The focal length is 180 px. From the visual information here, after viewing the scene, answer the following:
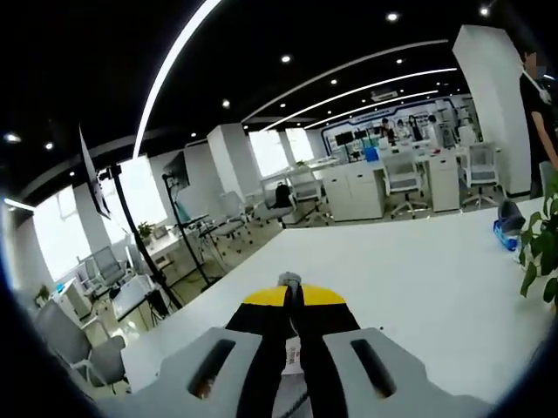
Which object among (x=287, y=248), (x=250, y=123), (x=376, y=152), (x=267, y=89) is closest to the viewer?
(x=287, y=248)

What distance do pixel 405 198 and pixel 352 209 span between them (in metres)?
0.841

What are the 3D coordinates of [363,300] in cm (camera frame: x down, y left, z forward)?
(27.1, -20.6, 43.4)

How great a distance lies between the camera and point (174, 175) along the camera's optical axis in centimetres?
166.7

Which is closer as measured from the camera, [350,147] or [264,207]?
[264,207]

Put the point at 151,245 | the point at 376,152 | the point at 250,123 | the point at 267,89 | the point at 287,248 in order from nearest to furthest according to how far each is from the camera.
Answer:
the point at 287,248 → the point at 151,245 → the point at 376,152 → the point at 267,89 → the point at 250,123

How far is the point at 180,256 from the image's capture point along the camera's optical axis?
2.682 meters

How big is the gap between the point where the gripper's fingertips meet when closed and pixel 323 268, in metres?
0.571

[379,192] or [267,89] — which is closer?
[379,192]

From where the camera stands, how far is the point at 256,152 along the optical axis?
16.811ft

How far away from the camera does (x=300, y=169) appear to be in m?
2.878

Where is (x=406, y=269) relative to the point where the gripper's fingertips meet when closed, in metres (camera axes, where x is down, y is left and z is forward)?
(0.154, -0.357, 0.339)

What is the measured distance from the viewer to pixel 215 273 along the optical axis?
2383mm

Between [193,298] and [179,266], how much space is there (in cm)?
103.6

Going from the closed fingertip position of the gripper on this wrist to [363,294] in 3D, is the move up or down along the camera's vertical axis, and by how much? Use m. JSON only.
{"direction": "down", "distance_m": 0.209}

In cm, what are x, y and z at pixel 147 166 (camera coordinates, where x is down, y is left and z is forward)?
(-92.0, 360.5, 362.8)

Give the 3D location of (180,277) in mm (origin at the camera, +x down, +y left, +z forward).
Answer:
(1256, 1835, 2527)

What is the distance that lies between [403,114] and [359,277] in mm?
6387

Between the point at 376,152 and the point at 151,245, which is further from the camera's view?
the point at 376,152

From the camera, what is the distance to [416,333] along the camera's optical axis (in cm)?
25.5

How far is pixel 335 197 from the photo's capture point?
8.979 feet

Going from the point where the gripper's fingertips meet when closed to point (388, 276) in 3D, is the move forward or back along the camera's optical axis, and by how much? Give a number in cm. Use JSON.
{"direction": "forward", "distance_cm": 35.1}

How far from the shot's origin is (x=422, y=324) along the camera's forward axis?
0.875 ft

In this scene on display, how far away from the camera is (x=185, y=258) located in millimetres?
2710

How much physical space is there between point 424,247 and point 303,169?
2446mm

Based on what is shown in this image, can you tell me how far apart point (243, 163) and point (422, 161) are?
3.951 metres

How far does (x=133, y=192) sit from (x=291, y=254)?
4.519 metres
